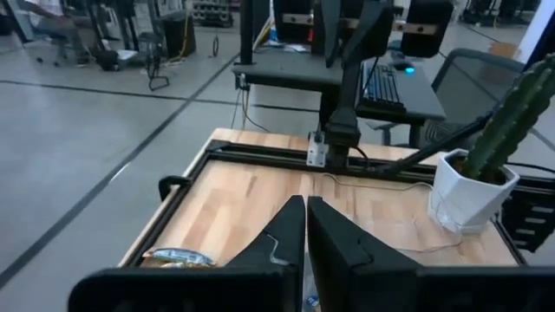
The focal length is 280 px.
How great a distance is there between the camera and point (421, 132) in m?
1.598

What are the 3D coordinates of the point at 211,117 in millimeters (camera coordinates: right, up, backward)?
(-683, 409, -2789)

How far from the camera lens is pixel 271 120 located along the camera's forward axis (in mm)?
2811

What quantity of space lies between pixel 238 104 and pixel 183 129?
726mm

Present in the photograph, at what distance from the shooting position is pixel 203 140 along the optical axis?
244.7 cm

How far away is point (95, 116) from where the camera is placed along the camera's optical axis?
8.976 feet

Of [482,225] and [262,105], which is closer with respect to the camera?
[482,225]

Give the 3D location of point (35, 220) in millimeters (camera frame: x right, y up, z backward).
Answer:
(-1478, -374, -1677)

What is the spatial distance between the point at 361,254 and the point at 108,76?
4.289 m

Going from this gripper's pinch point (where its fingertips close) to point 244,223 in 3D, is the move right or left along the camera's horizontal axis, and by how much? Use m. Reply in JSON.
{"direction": "left", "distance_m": 0.087}

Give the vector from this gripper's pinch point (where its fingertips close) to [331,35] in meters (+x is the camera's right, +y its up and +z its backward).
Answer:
(0.042, 0.143, -0.172)

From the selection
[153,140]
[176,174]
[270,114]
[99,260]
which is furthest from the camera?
[270,114]

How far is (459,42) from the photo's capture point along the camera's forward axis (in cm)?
402.2

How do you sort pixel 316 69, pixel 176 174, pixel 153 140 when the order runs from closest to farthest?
pixel 316 69, pixel 176 174, pixel 153 140

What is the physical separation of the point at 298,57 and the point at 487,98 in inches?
33.32

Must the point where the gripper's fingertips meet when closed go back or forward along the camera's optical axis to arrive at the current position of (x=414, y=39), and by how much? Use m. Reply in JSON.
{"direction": "forward", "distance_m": 0.195}

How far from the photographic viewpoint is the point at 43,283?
1.362 m

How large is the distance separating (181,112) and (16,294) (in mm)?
1925

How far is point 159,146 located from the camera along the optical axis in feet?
7.746

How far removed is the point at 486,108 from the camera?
4.010ft

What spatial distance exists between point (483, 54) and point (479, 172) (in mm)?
1049

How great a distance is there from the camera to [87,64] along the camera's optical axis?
153.93 inches

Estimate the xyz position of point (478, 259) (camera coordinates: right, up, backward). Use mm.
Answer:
(397, -202, -556)

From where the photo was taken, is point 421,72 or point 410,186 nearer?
point 410,186

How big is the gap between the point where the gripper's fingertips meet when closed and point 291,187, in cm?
61.5

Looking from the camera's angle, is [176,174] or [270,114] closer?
[176,174]

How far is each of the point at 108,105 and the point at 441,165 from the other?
10.575ft
